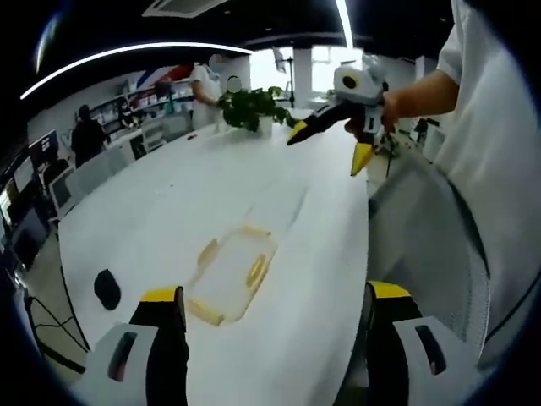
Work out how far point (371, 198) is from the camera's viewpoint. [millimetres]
About 434 mm from the camera.
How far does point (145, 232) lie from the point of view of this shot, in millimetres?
362 mm, roughly.
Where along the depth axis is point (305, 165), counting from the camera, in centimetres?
I'd say 60.9 cm.
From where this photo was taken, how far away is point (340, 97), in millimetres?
Estimated at 255 mm.
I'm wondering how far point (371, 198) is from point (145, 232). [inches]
About 23.4 in.
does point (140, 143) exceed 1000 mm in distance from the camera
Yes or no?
yes
